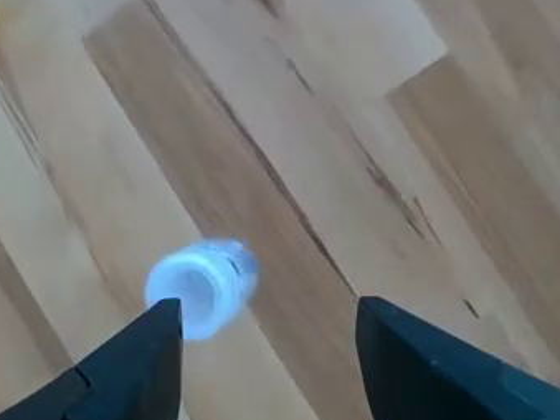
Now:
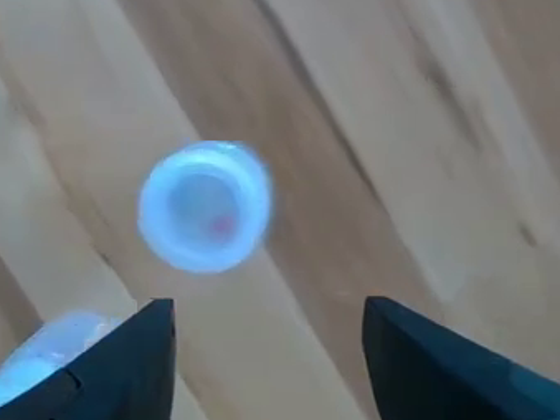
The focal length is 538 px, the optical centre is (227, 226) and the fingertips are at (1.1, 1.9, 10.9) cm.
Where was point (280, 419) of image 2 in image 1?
out of view
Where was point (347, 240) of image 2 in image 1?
[321, 313]
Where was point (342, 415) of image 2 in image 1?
out of view
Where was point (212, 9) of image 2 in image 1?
[206, 137]
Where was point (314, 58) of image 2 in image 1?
[285, 170]
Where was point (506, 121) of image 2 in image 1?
[442, 213]
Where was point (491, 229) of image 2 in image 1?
[439, 302]
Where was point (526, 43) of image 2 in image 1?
[451, 153]
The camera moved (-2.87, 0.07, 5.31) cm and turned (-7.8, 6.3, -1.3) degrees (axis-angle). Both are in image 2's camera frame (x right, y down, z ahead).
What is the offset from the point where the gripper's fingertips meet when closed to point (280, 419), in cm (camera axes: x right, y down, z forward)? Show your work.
Same point in image 1: out of view, so can't triangulate
Depth ≈ 21.0 cm
Right of the camera = (x - centre x) · depth / focal length = (280 - 227) · 21.0 / 538 = 2.1 cm
Down from the camera = (y - centre y) · depth / focal length = (419 - 226) · 21.0 / 538 = 7.5 cm
Offset = (right, down, depth) - fingertips = (2.1, 7.5, 21.0) - (1.1, 1.9, 10.9) = (1.0, 5.6, 10.1) cm
Between the fingers? no
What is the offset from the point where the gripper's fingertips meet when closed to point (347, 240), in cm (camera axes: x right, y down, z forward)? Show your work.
Same point in image 1: (321, 313)
Lens distortion: small
Corrected for the turn = (321, 313) rotated by (7.8, -6.3, 1.3) degrees = (259, 240)
Parallax in x = 259 - 347 = -88 px
Pixels from centre = 259 - 227 = 32 px
Depth = (focal length · move right - pixels from centre · move ahead) / parallax = (538 · (-2.87) - 32 · 5.31) / (-88) = (-1544.06 - 169.92) / (-88) = -1713.98 / (-88) = 19.5 cm
Right of the camera = (x - centre x) · depth / focal length = (347 - 227) · 19.5 / 538 = 4.3 cm
Down from the camera = (y - centre y) · depth / focal length = (240 - 226) · 19.5 / 538 = 0.5 cm
Offset = (right, down, depth) - fingertips = (4.3, 0.5, 19.5) - (1.1, 1.9, 10.9) = (3.2, -1.4, 8.6) cm
Between the fingers? no
